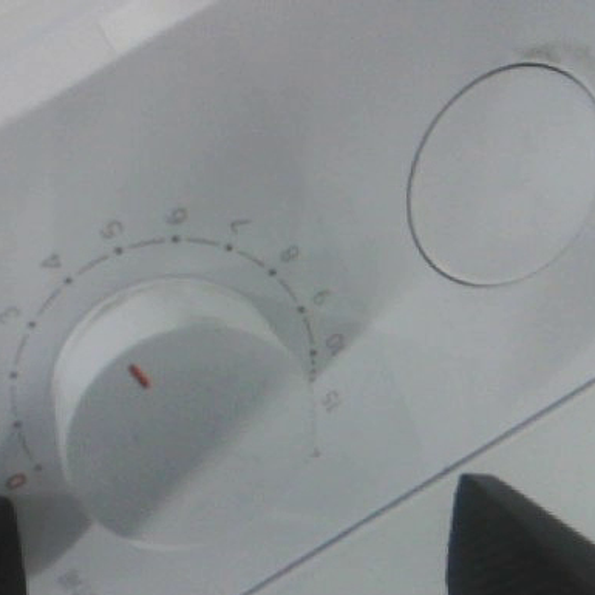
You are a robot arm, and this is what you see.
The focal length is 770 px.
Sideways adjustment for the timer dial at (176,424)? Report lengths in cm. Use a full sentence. Lining my fingers up with the timer dial at (176,424) takes a sideways move of 0.6 cm left.
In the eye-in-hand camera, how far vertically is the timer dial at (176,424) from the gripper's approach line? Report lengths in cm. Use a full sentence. The gripper-frame vertical offset from the gripper line to the timer dial at (176,424) comes out to 2.4 cm up.
